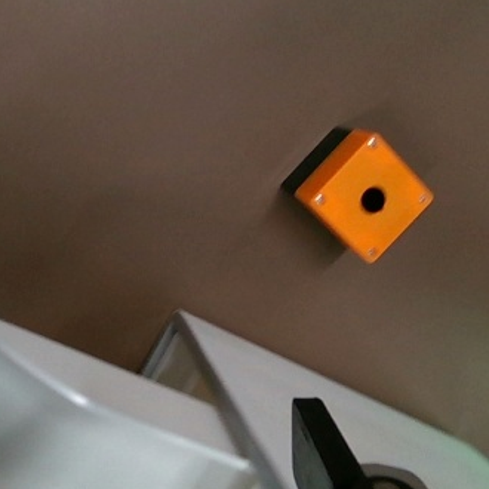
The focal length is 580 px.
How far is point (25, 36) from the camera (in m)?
0.43
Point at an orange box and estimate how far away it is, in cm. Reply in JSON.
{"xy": [368, 197], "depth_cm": 44.8}
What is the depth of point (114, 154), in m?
0.46
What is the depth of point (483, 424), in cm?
59.2
